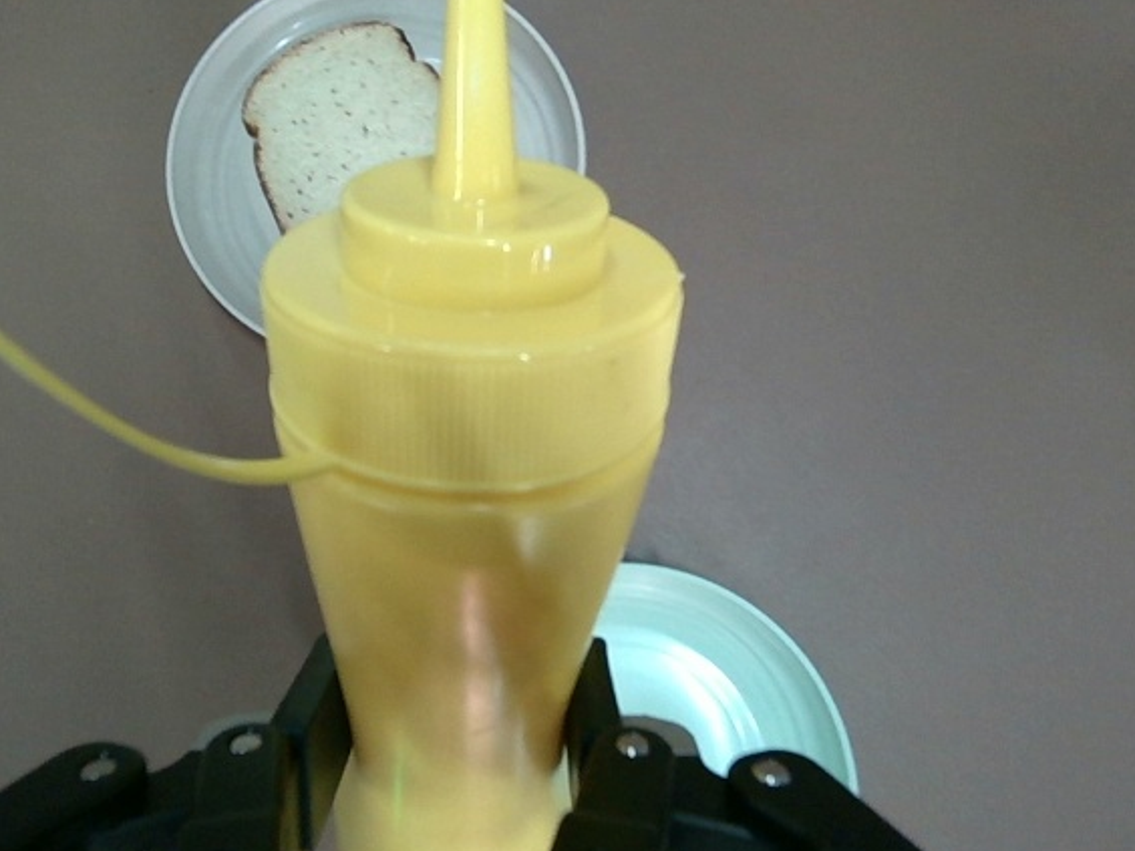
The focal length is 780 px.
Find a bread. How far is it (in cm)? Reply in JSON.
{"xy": [343, 103], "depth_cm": 38.0}
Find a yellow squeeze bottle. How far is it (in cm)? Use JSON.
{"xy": [473, 326], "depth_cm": 9.0}
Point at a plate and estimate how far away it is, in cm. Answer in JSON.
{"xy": [226, 230], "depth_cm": 37.7}
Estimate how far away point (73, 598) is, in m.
0.368
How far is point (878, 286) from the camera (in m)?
0.384
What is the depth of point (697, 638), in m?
0.351
